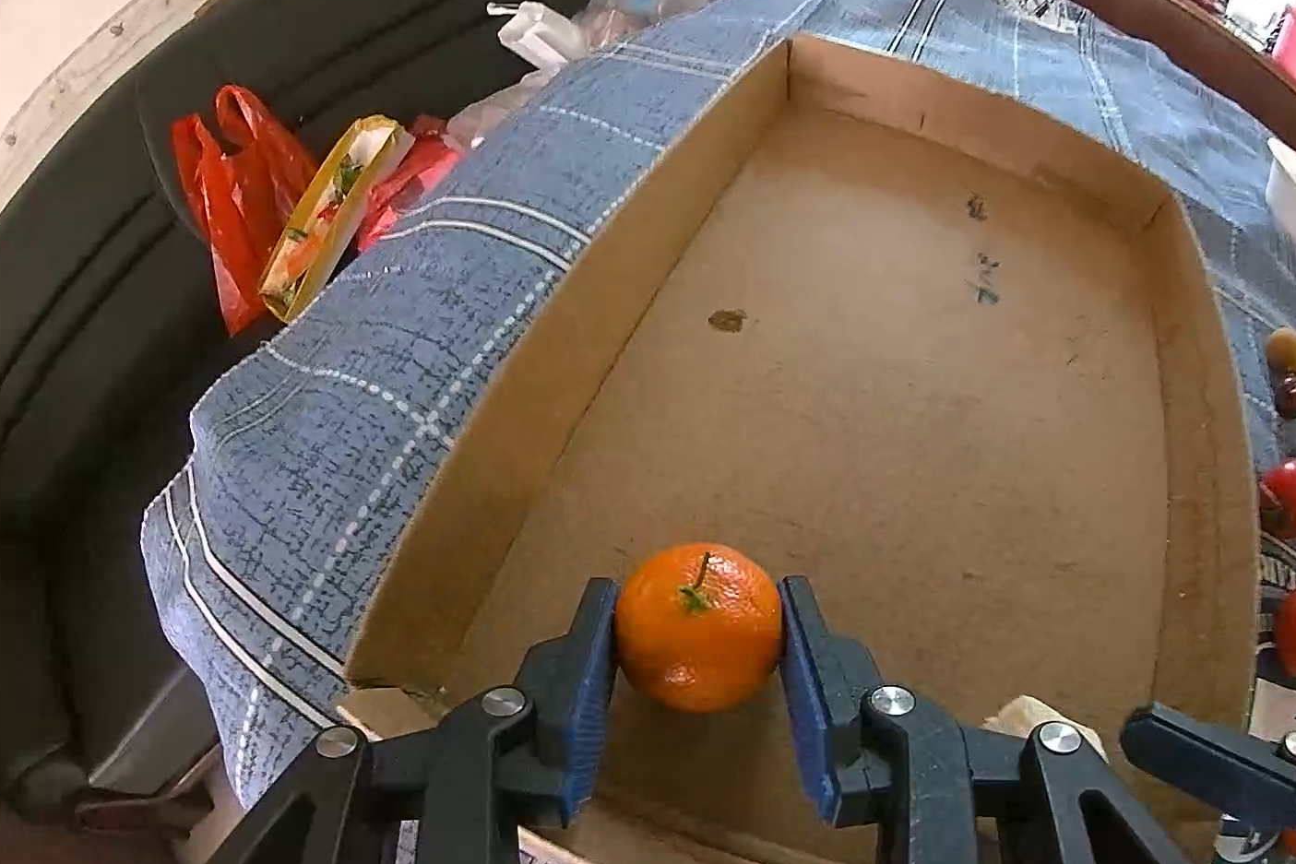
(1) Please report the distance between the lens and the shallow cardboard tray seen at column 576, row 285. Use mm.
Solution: It's about 140 mm away.
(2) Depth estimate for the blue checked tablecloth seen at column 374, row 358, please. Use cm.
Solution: Maybe 15.2 cm.
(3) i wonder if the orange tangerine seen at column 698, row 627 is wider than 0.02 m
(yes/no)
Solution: Yes
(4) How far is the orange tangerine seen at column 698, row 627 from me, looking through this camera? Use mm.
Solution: About 99 mm.
